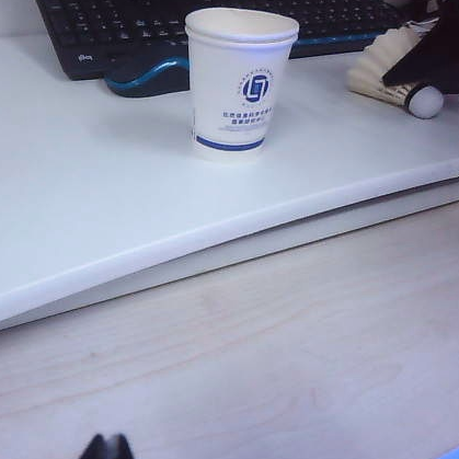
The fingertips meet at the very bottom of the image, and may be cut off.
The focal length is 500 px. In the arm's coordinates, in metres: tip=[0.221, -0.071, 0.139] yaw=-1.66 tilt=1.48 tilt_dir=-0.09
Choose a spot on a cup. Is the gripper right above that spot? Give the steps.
Cup: pixel (240, 47)
Spot straight below the gripper: below the picture
Offset right in the picture ≈ 0.053 m
Offset up in the picture ≈ 0.257 m
Picture right, in the arm's axes = (cos(yaw), sin(yaw)) = (cos(-1.66), sin(-1.66)) = (-0.089, -0.996)
Picture up, in the arm's axes = (-sin(yaw), cos(yaw)) = (0.996, -0.089)
Move = offset right × picture right + offset up × picture up = 0.053 × (-0.089, -0.996) + 0.257 × (0.996, -0.089) = (0.251, -0.076) m
Goal = tip + move = (0.221, -0.071) + (0.251, -0.076) = (0.472, -0.147) m
Distance to move = √(0.251² + (-0.076)²) = 0.262 m
Lined up (within 0.02 m)? 0.262 ≥ 0.02, so no
